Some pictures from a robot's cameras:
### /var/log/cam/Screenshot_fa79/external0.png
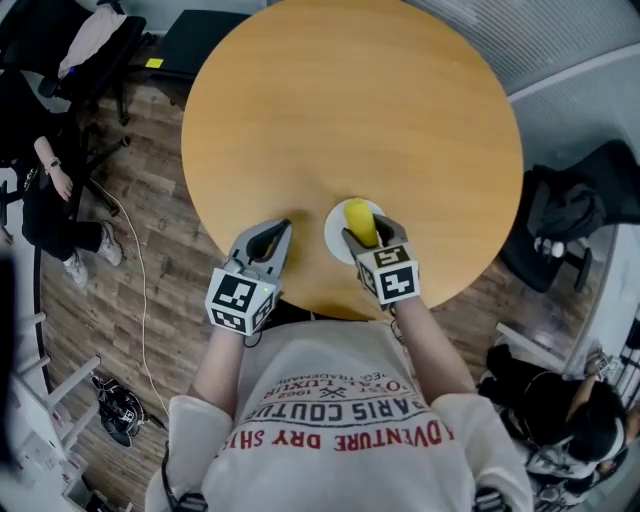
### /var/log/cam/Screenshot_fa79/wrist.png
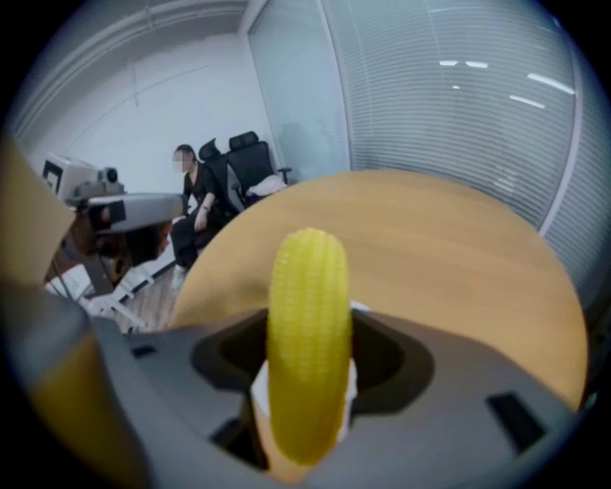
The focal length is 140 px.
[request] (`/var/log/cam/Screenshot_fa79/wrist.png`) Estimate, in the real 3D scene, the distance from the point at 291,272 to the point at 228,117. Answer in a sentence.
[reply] Between the point at 291,272 and the point at 228,117, the distance is 2053 mm.
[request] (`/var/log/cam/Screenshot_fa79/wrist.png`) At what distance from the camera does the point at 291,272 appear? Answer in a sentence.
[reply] The estimated depth of the point at 291,272 from the camera is 79 mm.
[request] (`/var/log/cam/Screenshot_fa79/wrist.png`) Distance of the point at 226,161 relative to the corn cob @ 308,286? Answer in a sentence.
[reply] The corn cob @ 308,286 and the point at 226,161 are 1558 mm apart.
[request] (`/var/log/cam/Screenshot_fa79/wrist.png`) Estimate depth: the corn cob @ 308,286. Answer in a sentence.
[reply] In camera coordinates, the corn cob @ 308,286 has a depth of 75 mm.
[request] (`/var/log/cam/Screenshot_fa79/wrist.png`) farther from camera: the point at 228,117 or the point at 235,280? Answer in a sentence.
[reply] Between the point at 228,117 and the point at 235,280, the greater distance from the camera belongs to the point at 228,117.
